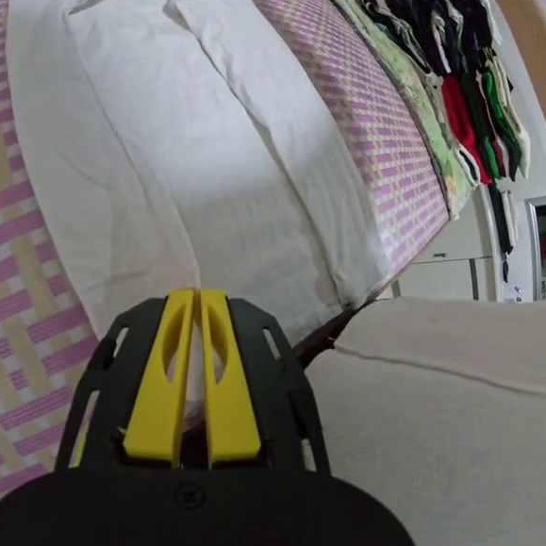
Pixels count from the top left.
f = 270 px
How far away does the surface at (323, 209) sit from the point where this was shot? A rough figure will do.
28 cm
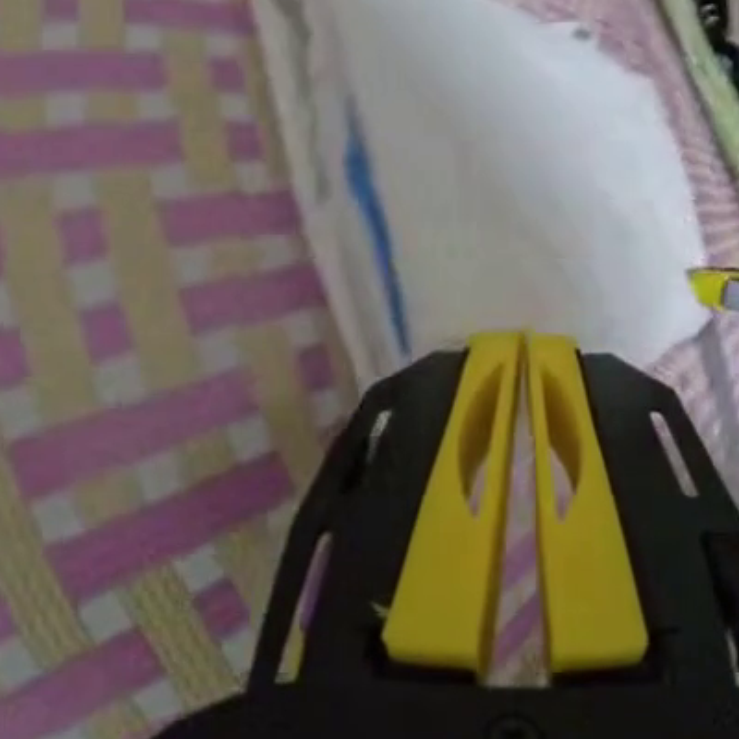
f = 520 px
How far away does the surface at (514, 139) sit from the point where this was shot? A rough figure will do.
23 cm
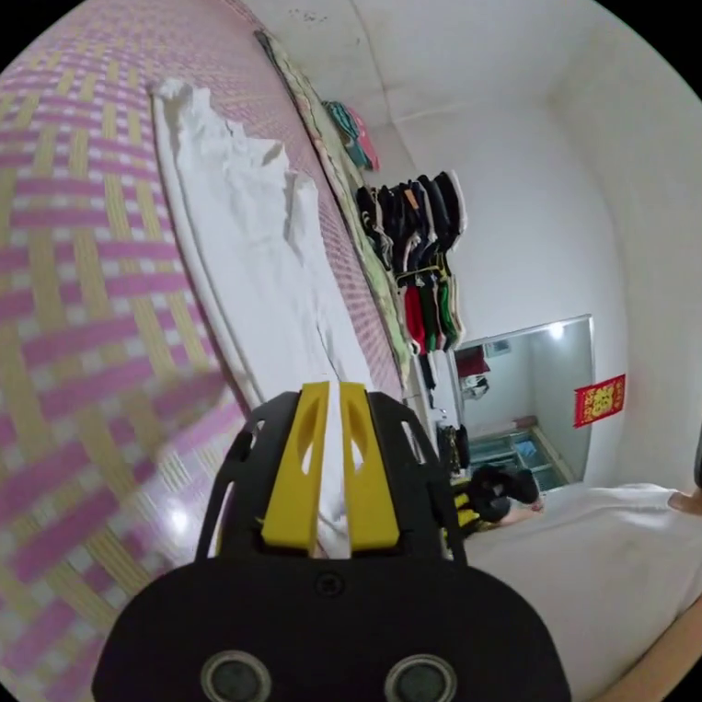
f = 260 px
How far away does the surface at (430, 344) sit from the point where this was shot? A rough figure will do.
103 cm
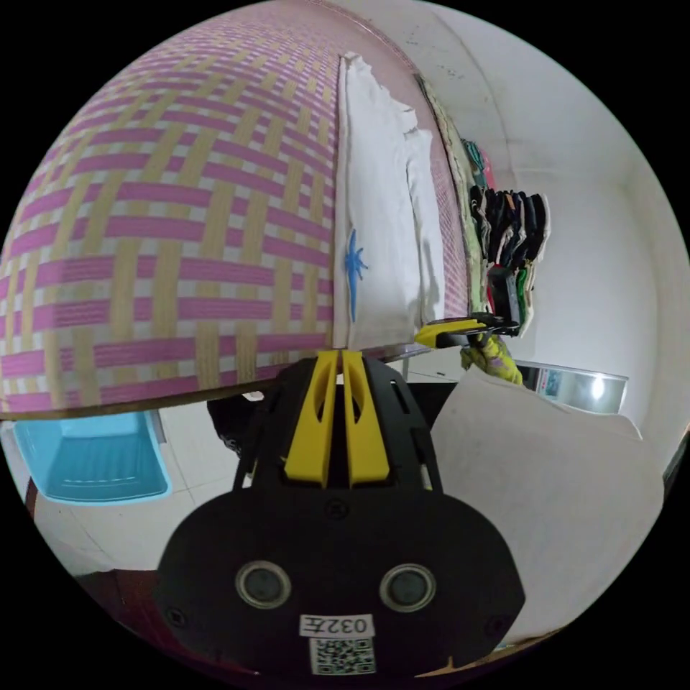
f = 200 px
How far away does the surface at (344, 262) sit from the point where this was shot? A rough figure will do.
18 cm
